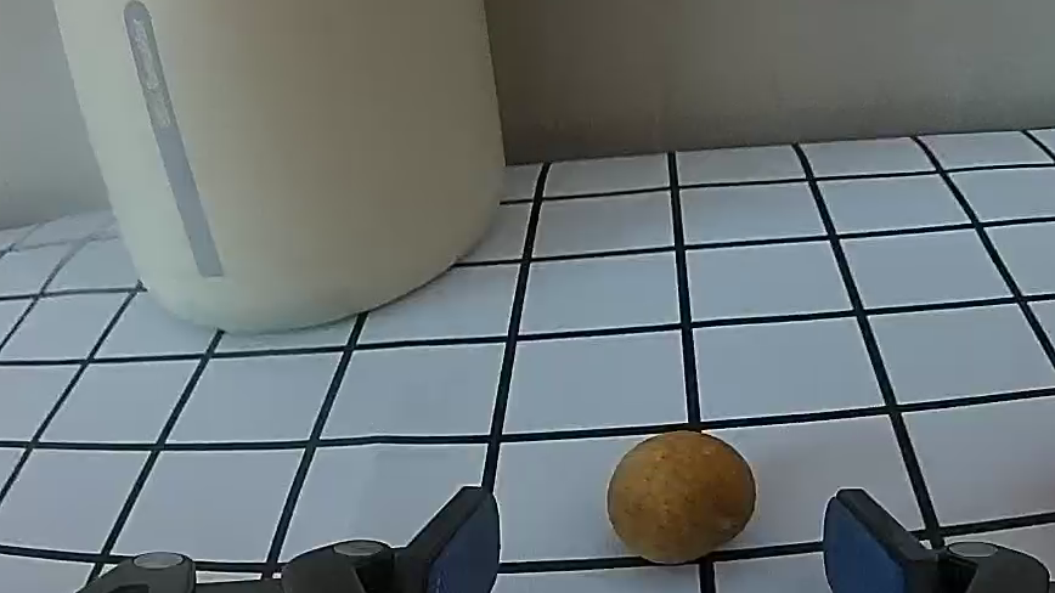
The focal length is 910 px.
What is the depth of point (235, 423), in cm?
22.2
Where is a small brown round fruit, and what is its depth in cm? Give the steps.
Location: (678, 490)
Opposite edges: (613, 528), (746, 462)
Apparent size = sqrt((746 - 613)^2 + (528 - 462)^2) = 148 px
Physical size: about 2.8 cm
Distance = focal length * physical size / apparent size = 910 * 2.8 / 148 = 17.2 cm
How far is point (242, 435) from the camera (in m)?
0.22
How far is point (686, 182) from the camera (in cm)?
31.7
